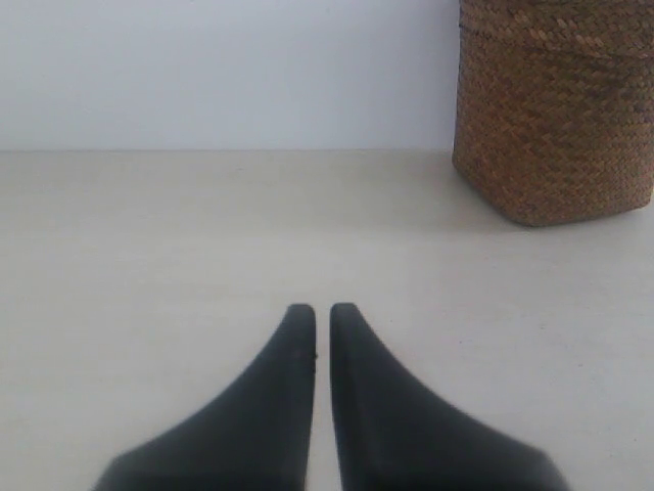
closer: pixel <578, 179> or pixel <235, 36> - pixel <578, 179>
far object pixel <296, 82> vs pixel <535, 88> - pixel <296, 82>
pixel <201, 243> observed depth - 49cm
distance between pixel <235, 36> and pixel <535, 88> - 36cm
